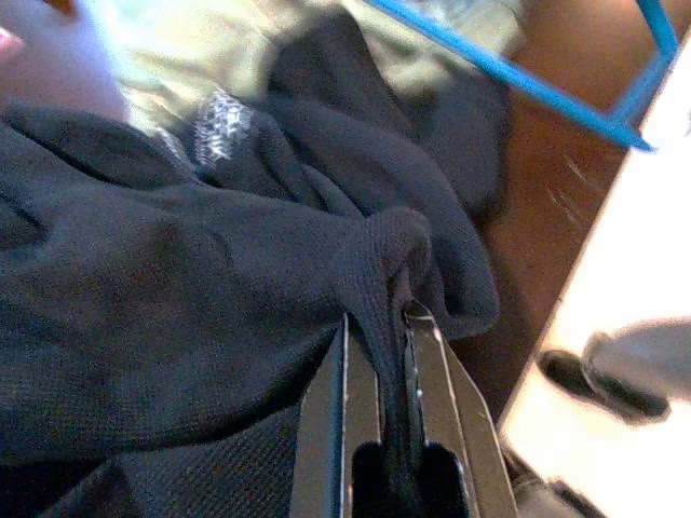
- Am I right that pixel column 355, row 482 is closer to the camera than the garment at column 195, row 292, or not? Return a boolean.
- True
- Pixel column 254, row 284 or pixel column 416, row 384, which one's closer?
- Pixel column 416, row 384.
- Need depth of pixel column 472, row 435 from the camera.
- 6.5 cm.
